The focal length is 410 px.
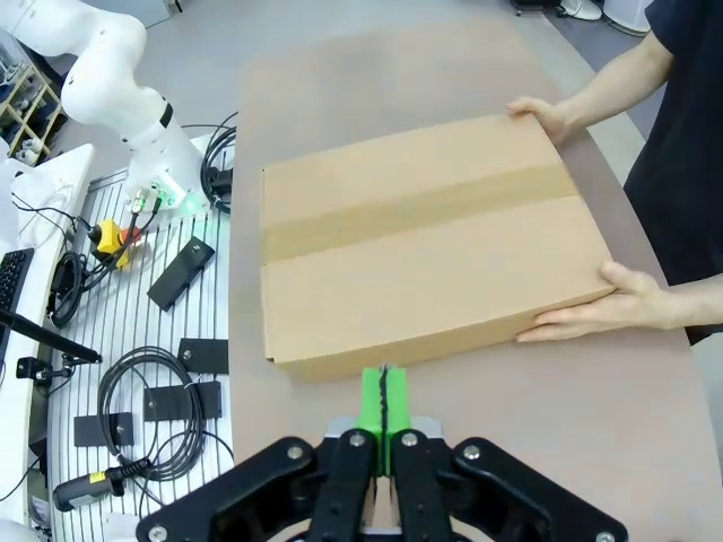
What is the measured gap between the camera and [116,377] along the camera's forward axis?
616mm

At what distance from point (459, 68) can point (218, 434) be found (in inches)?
30.20

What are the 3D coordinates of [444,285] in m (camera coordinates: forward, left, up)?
(0.377, -0.078, -0.004)

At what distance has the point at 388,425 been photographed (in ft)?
0.390

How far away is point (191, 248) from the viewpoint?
0.727 metres

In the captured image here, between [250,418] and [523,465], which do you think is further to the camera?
[250,418]

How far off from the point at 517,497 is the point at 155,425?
2.226ft

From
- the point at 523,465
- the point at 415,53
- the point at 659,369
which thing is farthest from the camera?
the point at 415,53

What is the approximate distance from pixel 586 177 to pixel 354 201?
1.194ft

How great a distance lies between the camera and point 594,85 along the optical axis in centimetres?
46.7

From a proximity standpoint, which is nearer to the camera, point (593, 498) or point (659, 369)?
point (593, 498)

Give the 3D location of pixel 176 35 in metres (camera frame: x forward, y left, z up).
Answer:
(2.686, 1.548, 2.057)

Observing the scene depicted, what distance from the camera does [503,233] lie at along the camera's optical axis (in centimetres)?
39.2

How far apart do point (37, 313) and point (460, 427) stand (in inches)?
33.32

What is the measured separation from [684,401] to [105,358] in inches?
37.42

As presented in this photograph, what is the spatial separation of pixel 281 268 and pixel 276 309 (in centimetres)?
4.6

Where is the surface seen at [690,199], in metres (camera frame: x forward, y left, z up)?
(0.433, -0.473, 0.118)

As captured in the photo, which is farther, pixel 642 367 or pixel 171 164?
pixel 171 164

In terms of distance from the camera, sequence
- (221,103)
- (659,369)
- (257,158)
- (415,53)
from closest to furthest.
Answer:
1. (659,369)
2. (257,158)
3. (415,53)
4. (221,103)

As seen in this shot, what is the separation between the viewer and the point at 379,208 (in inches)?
16.72

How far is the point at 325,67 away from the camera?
71.7 cm

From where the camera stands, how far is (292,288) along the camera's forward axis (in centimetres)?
39.6

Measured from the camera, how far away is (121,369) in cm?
62.2
